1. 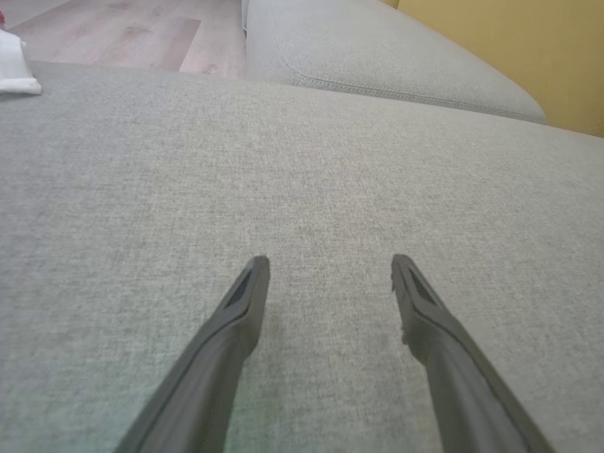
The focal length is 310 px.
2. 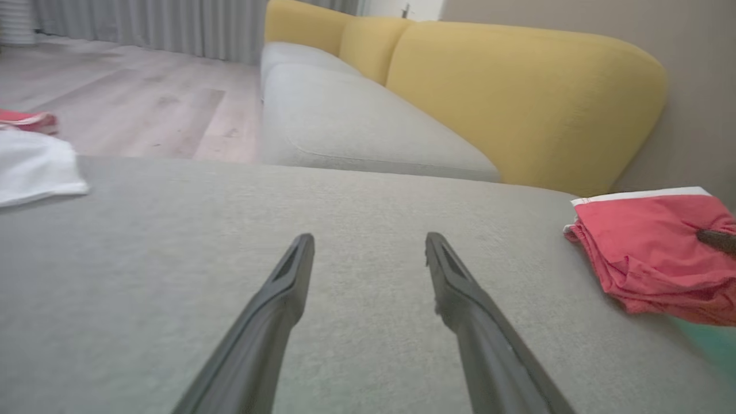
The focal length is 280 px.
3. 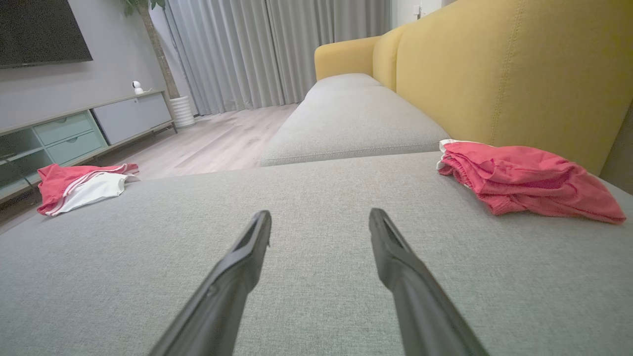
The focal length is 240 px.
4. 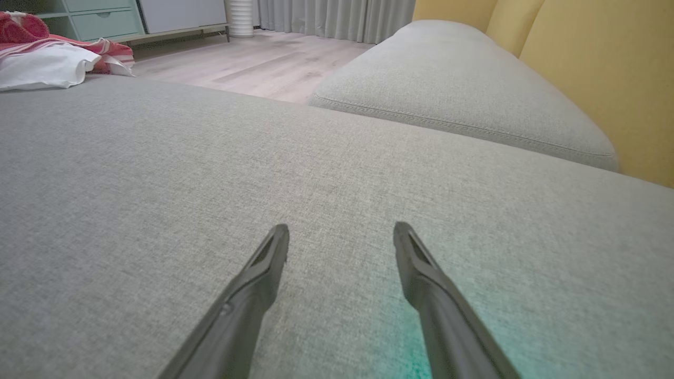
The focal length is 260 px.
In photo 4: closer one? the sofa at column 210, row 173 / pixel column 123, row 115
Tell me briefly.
the sofa at column 210, row 173

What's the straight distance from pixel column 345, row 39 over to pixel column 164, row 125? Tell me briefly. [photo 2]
That's roughly 1.623 meters.

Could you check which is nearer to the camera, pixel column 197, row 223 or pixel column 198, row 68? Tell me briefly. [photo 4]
Pixel column 197, row 223 is closer.

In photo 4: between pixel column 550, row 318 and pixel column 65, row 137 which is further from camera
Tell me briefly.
That would be pixel column 65, row 137.

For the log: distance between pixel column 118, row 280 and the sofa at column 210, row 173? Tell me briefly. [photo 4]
Estimated: 0.077 meters.

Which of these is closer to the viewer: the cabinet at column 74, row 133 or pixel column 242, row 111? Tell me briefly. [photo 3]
Going with the cabinet at column 74, row 133.

